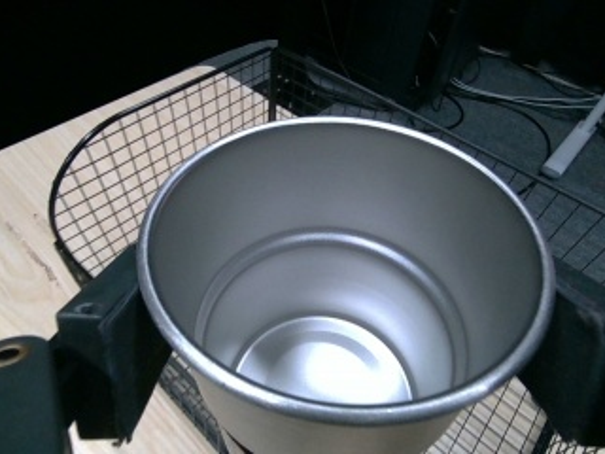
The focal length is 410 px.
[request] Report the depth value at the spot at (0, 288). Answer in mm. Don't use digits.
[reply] Three hundred forty-six millimetres
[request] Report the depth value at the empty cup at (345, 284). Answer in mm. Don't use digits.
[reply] One hundred twenty-five millimetres
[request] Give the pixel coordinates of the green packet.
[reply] No green packet in this image
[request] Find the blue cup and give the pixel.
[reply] Not in the image
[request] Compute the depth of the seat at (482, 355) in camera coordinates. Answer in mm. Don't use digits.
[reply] Not found
